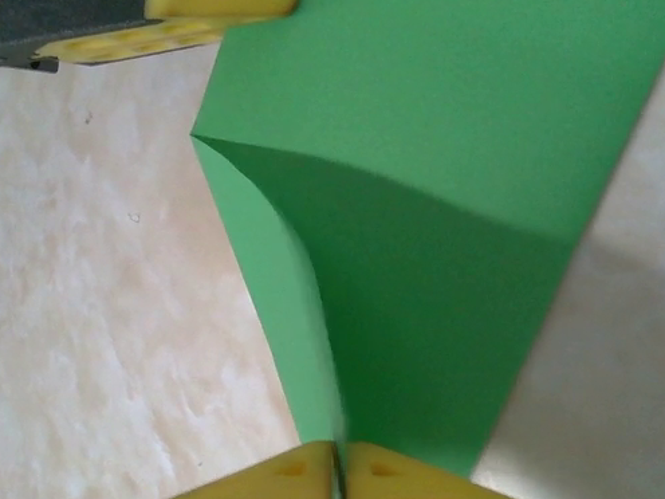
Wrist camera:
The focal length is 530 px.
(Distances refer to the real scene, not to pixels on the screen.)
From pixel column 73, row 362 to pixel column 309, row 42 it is 168 millimetres.
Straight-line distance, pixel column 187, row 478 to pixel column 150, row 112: 133 millimetres.
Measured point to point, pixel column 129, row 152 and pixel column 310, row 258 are 108 millimetres apart.
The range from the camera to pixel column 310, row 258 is 139 millimetres.
